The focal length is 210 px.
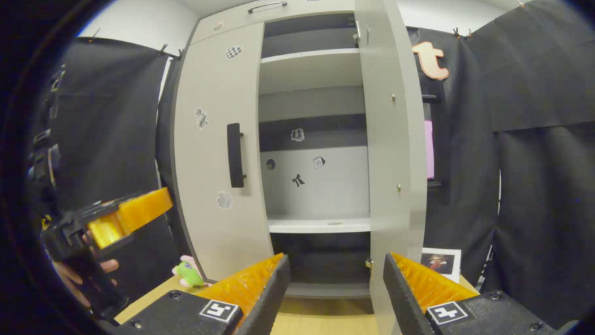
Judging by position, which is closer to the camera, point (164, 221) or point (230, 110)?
point (230, 110)

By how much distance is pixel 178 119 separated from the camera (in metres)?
0.49

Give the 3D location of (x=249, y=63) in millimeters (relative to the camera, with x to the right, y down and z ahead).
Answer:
(-126, -278, 437)

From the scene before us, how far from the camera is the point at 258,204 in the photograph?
0.45m

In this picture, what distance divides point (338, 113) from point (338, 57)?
0.756 feet

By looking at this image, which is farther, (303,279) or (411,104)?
(303,279)

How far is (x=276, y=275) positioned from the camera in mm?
116

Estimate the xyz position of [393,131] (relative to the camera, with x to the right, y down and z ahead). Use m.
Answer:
(0.095, -0.042, 0.192)

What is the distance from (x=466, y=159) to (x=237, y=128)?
0.96 m

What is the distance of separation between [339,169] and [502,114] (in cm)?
85.7

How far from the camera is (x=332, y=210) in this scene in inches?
26.05

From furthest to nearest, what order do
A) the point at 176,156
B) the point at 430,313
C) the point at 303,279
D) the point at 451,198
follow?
the point at 451,198
the point at 303,279
the point at 176,156
the point at 430,313

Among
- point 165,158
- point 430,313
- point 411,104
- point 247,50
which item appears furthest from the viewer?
point 165,158

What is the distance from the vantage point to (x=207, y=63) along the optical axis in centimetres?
46.7

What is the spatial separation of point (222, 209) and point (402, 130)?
1.467 ft

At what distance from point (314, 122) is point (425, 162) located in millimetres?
536

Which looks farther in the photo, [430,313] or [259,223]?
[259,223]

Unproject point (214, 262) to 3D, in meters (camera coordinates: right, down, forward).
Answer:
(-0.253, 0.302, 0.516)

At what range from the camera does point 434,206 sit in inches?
31.54

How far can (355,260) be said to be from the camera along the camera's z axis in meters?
0.62

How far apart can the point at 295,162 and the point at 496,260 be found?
1.29 meters

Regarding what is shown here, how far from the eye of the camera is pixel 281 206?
707 millimetres

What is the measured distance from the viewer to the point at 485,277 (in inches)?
29.71
